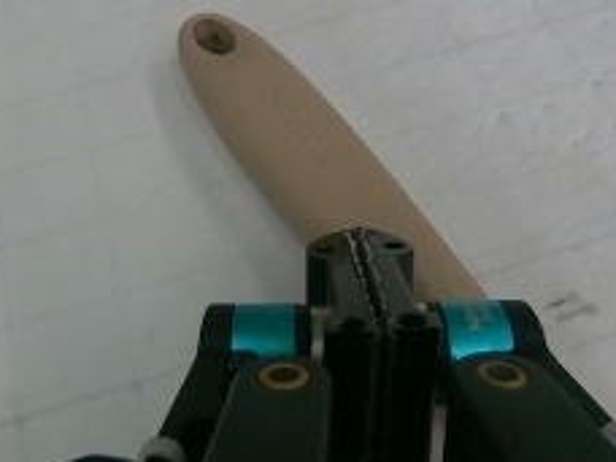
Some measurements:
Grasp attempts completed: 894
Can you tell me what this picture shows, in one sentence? A black gripper with shiny teal parts is positioned over a smooth beige handle with a hole in its end, lying on a pale surface.
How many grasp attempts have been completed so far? 894 grasp attempts
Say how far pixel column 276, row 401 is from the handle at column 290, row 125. 0.070 m
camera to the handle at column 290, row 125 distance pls 0.122 m
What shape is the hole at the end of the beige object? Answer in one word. Round
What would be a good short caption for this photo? Gripper above a beige handle
